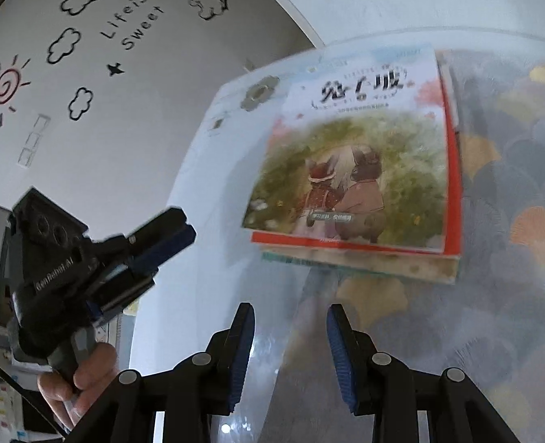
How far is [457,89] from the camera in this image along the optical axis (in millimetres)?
176

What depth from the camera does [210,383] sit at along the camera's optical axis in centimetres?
6.7

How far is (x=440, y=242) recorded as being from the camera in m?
0.123

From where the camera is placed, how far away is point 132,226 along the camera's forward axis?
120.8cm

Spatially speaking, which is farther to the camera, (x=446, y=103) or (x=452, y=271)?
(x=446, y=103)

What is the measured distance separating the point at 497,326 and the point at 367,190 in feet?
0.438

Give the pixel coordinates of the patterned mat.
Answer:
(530, 223)

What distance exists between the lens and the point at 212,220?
0.341 m

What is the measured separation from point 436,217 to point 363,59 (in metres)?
0.200

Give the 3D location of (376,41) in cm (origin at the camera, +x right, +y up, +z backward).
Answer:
(14.5, 27.2, -27.8)

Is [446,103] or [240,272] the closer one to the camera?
[446,103]

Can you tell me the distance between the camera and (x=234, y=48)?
4.914ft

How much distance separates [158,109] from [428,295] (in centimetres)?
146.9

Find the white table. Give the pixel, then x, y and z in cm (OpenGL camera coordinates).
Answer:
[212,211], at (-8.4, 1.5, -35.0)

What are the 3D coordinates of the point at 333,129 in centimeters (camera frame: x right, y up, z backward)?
(5.2, 8.1, -20.5)

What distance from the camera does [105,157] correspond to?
1040 mm

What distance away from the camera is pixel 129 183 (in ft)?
3.813

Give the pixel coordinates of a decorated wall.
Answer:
(82,60)

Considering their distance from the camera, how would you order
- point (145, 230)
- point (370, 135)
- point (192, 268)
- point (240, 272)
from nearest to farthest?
point (145, 230) < point (370, 135) < point (240, 272) < point (192, 268)

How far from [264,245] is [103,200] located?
1.218 metres
